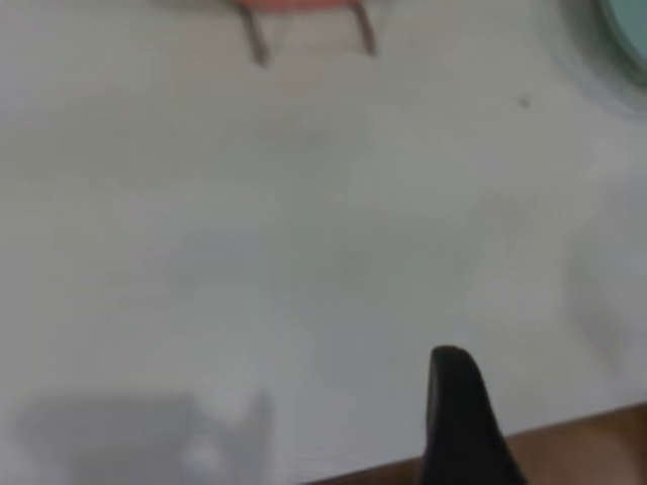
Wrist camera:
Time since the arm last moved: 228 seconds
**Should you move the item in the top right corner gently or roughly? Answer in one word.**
Gently

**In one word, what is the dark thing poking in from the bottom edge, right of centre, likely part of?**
Gripper

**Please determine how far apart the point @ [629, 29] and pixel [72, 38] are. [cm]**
~42.2 cm

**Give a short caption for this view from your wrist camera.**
Blurry view of a pale tabletop

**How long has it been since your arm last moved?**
228 seconds

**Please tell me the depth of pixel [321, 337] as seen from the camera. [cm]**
~39.9 cm

